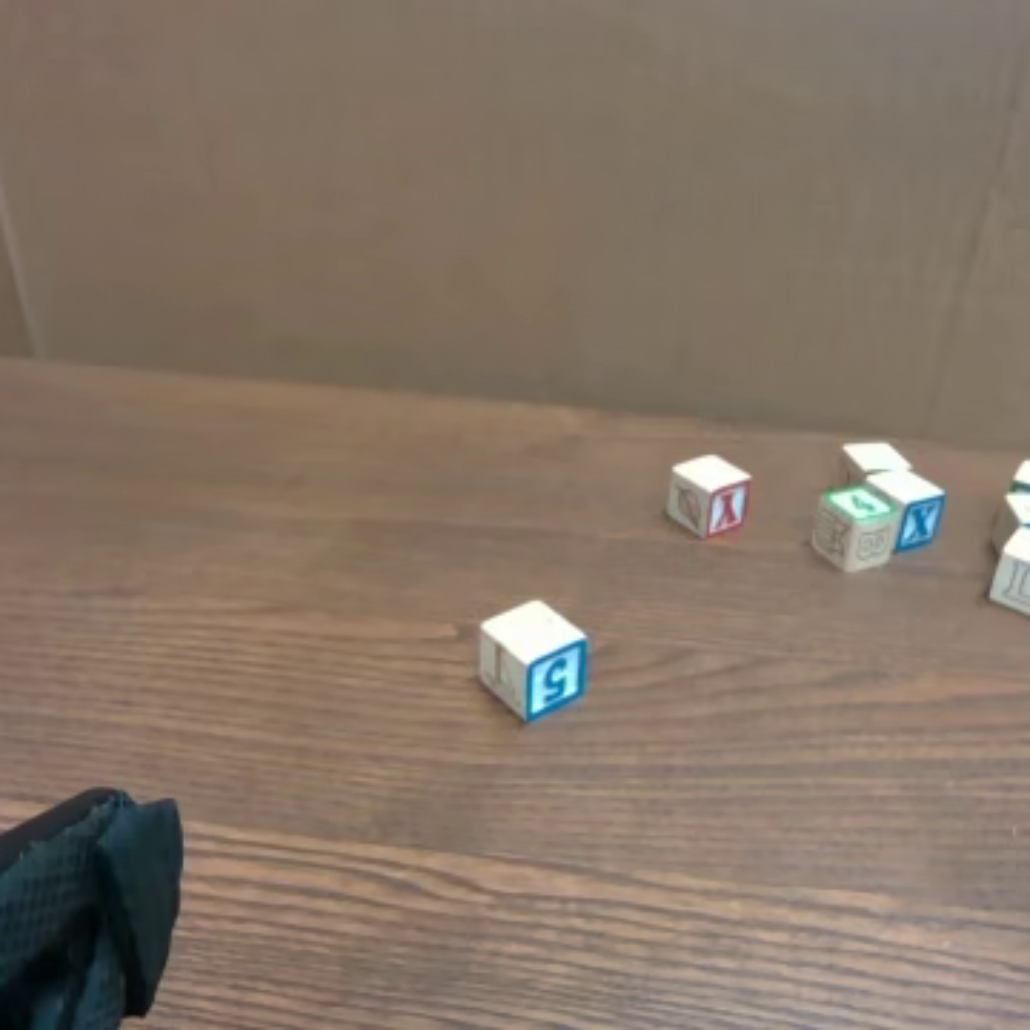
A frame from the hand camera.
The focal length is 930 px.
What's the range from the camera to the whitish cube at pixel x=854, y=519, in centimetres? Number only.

45.3

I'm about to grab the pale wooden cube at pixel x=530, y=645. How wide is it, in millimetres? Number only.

44

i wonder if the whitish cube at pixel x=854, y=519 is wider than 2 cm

yes

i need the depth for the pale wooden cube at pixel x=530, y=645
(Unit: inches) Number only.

13.8

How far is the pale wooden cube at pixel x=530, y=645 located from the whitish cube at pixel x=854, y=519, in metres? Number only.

0.187

